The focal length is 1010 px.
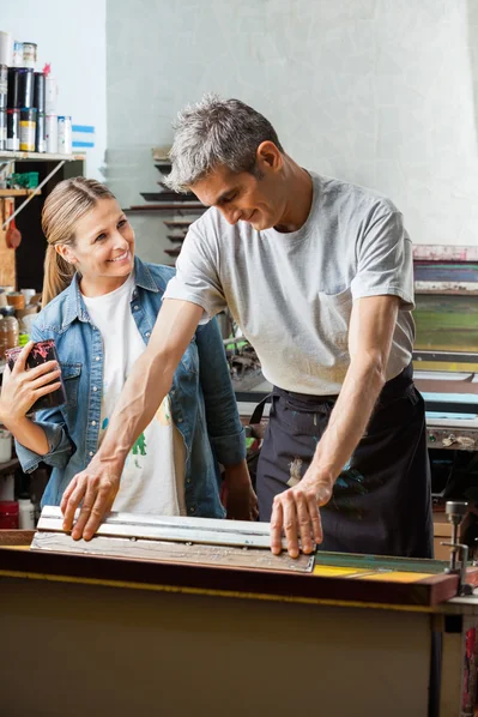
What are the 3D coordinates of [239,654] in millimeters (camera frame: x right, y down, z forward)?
(0, 429, 1463)

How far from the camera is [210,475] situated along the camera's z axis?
2.38 m

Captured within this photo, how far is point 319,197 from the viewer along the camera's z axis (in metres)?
2.06

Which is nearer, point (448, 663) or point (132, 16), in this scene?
point (448, 663)

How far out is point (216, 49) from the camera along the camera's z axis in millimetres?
5297

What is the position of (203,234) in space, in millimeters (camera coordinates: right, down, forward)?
(-77, -265, 2150)

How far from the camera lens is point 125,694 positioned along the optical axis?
1.51m

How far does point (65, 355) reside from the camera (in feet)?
7.68

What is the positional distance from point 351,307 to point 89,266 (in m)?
0.70

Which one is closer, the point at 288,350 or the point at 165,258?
the point at 288,350

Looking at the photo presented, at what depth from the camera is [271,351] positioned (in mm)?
2184

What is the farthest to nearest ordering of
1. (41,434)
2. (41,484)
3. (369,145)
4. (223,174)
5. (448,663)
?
1. (369,145)
2. (41,484)
3. (41,434)
4. (223,174)
5. (448,663)

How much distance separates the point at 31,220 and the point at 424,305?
79.0 inches

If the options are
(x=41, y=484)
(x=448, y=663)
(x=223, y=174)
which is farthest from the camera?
(x=41, y=484)

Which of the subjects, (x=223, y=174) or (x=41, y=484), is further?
(x=41, y=484)

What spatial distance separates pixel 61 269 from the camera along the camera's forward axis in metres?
2.57

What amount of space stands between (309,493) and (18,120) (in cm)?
274

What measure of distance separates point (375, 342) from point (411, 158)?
347 cm

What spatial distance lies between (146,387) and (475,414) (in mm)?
2084

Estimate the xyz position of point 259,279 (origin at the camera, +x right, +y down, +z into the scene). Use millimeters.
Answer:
(43, -166, 2125)

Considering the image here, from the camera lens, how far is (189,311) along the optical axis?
2102 millimetres

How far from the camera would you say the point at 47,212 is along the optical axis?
253cm

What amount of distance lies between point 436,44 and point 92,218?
10.4ft
